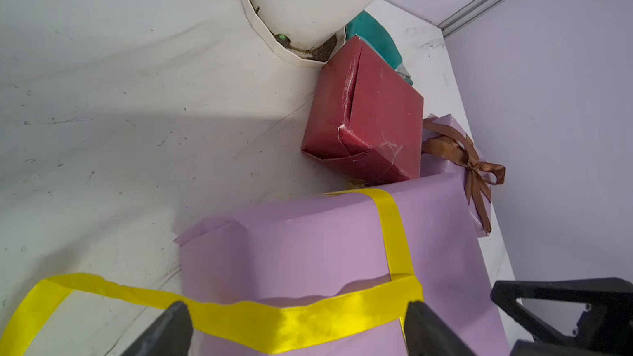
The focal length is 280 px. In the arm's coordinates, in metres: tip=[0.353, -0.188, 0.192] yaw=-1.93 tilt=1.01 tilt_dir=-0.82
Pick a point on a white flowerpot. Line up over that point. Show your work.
White flowerpot: at (298, 1)
Spot straight below the gripper: (242, 307)
Offset right in the picture ≈ 0.062 m
Offset up in the picture ≈ 0.279 m
Picture right, in the arm's axes = (cos(yaw), sin(yaw)) = (cos(-1.93), sin(-1.93)) = (-0.352, -0.936)
Picture up, in the arm's axes = (-sin(yaw), cos(yaw)) = (0.936, -0.352)
Move = offset right * picture right + offset up * picture up = 0.062 * (-0.352, -0.936) + 0.279 * (0.936, -0.352) = (0.239, -0.156) m
Goal = tip + move = (0.353, -0.188) + (0.239, -0.156) = (0.592, -0.344) m
Length of the move = sqrt(0.239^2 + (-0.156)^2) = 0.285 m
Already lined up (within 0.02 m)? 0.285 >= 0.02, so no
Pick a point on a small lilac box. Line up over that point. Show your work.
Small lilac box: at (442, 121)
Spot straight below the gripper: (242, 307)
Offset right in the picture ≈ 0.328 m
Offset up in the picture ≈ 0.221 m
Picture right, in the arm's axes = (cos(yaw), sin(yaw)) = (cos(-1.93), sin(-1.93)) = (-0.352, -0.936)
Picture up, in the arm's axes = (-sin(yaw), cos(yaw)) = (0.936, -0.352)
Move = offset right * picture right + offset up * picture up = 0.328 * (-0.352, -0.936) + 0.221 * (0.936, -0.352) = (0.091, -0.385) m
Goal = tip + move = (0.353, -0.188) + (0.091, -0.385) = (0.444, -0.573) m
Length of the move = sqrt(0.091^2 + (-0.385)^2) = 0.396 m
Already lined up (within 0.02 m)? 0.396 >= 0.02, so no
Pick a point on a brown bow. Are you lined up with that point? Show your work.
Brown bow: at (466, 159)
Spot straight below the gripper: (242, 307)
Offset right in the picture ≈ 0.348 m
Offset up in the picture ≈ 0.164 m
Picture right, in the arm's axes = (cos(yaw), sin(yaw)) = (cos(-1.93), sin(-1.93)) = (-0.352, -0.936)
Picture up, in the arm's axes = (-sin(yaw), cos(yaw)) = (0.936, -0.352)
Move = offset right * picture right + offset up * picture up = 0.348 * (-0.352, -0.936) + 0.164 * (0.936, -0.352) = (0.031, -0.383) m
Goal = tip + move = (0.353, -0.188) + (0.031, -0.383) = (0.384, -0.571) m
Length of the move = sqrt(0.031^2 + (-0.383)^2) = 0.384 m
Lined up (within 0.02 m)? 0.384 >= 0.02, so no
